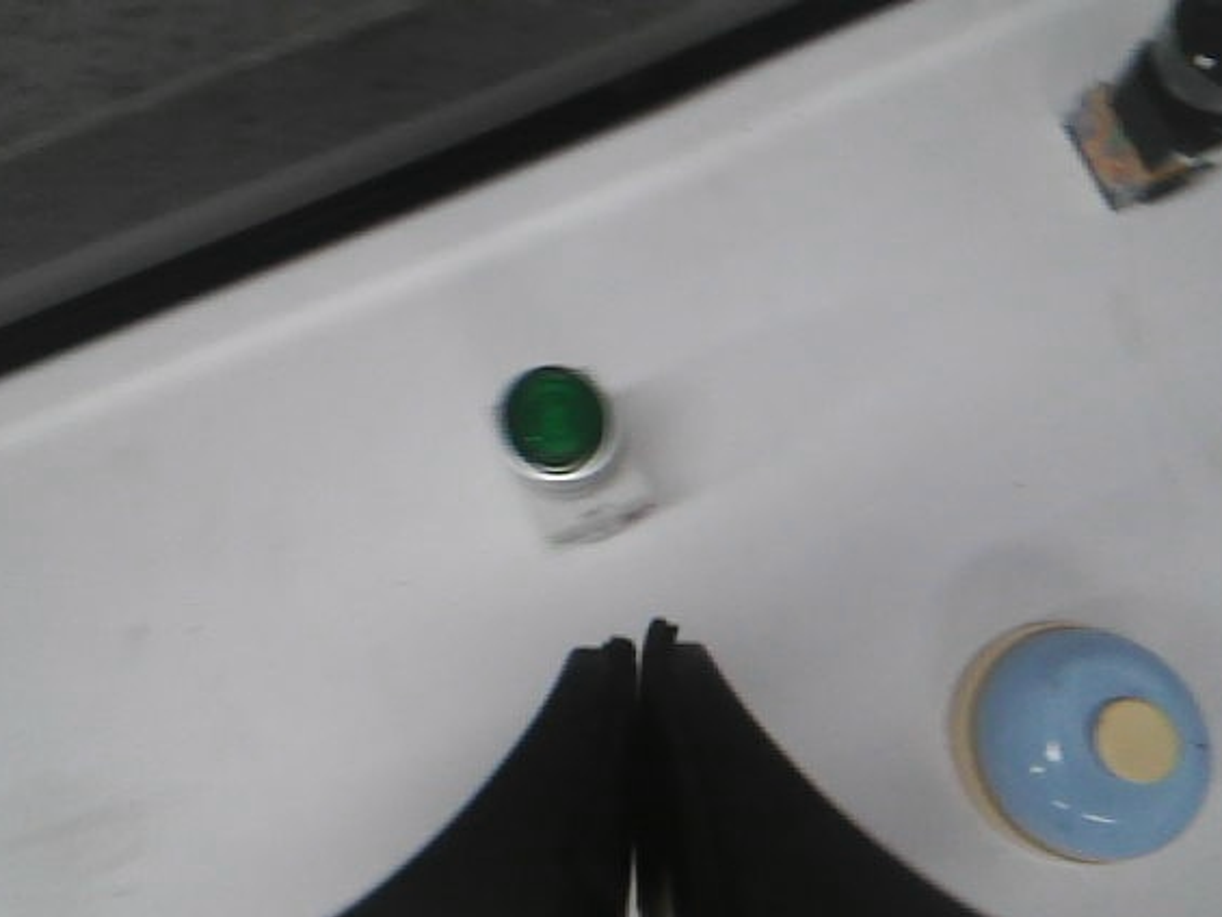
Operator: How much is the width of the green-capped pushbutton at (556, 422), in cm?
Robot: ~2.2 centimeters
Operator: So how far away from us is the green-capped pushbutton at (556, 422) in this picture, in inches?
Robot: ~8.9 inches
